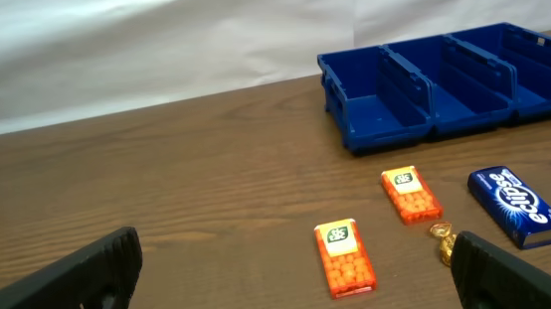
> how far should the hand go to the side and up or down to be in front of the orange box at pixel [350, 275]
Move the gripper 4.1 cm to the right and 13.9 cm down.
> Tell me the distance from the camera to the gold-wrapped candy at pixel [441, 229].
28.0 cm or so.
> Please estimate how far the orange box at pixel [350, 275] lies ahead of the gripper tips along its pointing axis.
Looks like 10.6 cm.
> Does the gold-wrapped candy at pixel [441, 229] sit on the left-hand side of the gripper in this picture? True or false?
False
